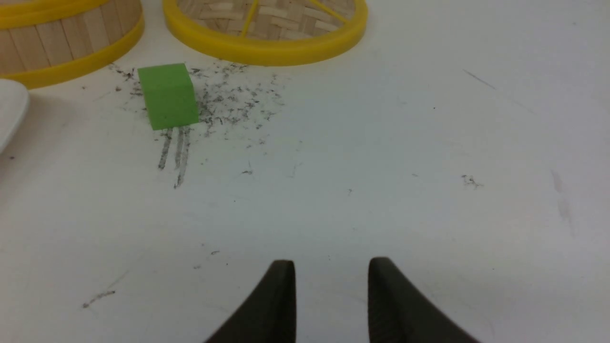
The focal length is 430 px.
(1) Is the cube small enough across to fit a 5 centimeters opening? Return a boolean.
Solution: True
